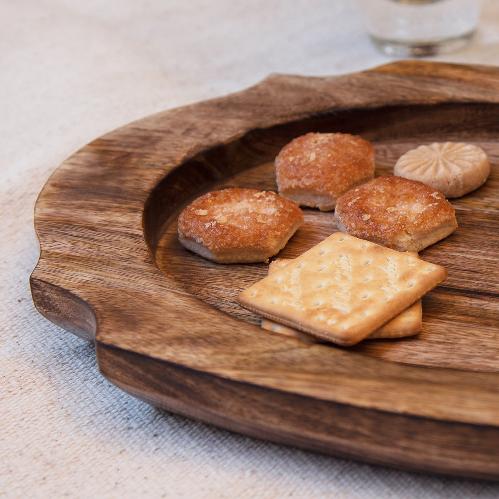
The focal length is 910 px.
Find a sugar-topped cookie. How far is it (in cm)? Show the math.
Location: (396, 213)
Edges: (336, 207), (455, 220)
Span in pixels = √((455 − 336)² + (220 − 207)²) = 120 px
Actual span ≈ 5.2 cm
Distance from the camera = focal length × actual span ÷ span in pixels = 910 × 5.2 ÷ 120 = 39.4 cm
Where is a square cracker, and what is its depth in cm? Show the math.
Location: (342, 289)
Edges: (240, 304), (446, 272)
Span in pixels = √((446 − 240)² + (304 − 272)²) = 208 px
Actual span ≈ 7.8 cm
Distance from the camera = focal length × actual span ÷ span in pixels = 910 × 7.8 ÷ 208 = 34.1 cm
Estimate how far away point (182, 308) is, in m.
0.33
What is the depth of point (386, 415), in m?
0.28
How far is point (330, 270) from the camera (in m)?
0.35
